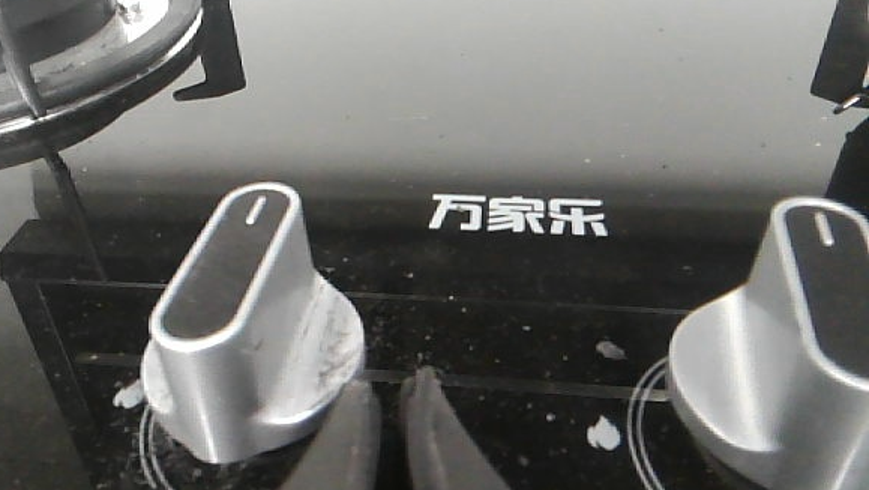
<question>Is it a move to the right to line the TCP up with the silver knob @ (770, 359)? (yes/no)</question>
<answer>Yes</answer>
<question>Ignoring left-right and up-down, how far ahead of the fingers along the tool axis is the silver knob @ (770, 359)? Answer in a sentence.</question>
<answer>Along where the gripper points, the separation between its tips and the silver knob @ (770, 359) is 0.009 m.</answer>
